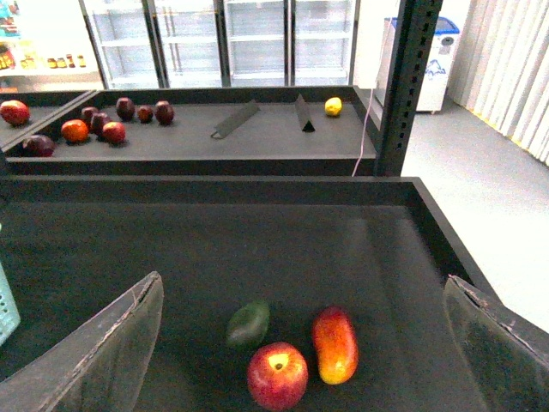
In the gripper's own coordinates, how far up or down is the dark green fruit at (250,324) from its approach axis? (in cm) 33.7 centimeters down.
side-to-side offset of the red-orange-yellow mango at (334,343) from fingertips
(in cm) 7.7 centimeters right.
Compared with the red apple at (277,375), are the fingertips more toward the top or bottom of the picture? Top.
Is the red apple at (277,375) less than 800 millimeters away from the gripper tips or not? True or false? True.
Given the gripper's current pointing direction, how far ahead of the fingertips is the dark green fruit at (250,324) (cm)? 28.4 centimeters.
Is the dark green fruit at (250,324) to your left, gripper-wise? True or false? True.
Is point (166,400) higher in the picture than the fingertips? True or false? False.
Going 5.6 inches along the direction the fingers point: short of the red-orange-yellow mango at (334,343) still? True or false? True.
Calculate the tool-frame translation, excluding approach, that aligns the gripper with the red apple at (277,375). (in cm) 0.5 centimeters left, 33.3 centimeters down.
